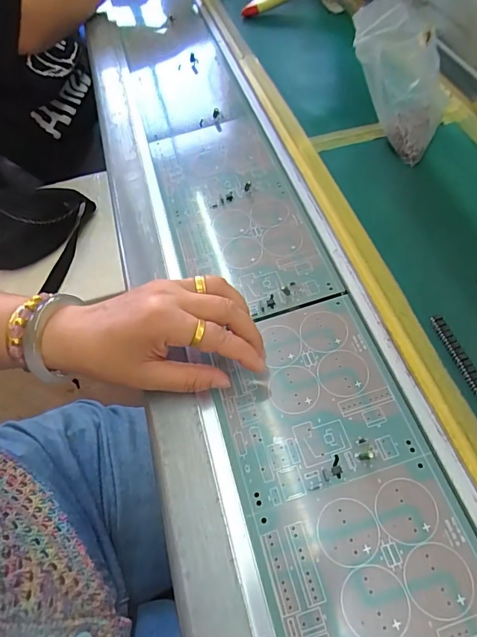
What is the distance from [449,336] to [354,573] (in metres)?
0.16

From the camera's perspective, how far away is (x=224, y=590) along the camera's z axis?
0.24m

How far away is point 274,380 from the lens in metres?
0.31

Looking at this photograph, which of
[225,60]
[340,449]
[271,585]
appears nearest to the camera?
[271,585]

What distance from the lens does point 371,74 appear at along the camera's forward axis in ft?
1.22

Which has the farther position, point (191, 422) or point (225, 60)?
point (225, 60)

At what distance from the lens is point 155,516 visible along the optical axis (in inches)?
16.19

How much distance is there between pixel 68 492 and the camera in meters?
0.40

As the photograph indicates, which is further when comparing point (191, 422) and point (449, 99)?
point (449, 99)

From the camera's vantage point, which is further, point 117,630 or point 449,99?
point 449,99

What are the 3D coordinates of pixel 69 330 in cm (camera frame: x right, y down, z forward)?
(-11.1, 0.8, 28.2)

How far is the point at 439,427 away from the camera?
26.7cm

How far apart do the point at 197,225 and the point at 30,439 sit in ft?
0.87

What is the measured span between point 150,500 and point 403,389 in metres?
0.27

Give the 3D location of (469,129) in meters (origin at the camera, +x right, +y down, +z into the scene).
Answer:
(0.228, -0.186, 0.406)

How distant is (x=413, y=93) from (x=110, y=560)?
0.52 m

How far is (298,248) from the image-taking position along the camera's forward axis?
363 millimetres

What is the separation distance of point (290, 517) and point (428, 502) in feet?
0.27

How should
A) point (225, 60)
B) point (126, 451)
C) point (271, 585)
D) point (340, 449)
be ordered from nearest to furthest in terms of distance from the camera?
point (271, 585) → point (340, 449) → point (126, 451) → point (225, 60)

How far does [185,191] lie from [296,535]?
317 mm

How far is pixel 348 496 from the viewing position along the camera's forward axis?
0.26 meters

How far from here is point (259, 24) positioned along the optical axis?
1.823ft

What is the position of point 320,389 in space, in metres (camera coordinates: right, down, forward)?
(0.058, 0.050, 0.298)
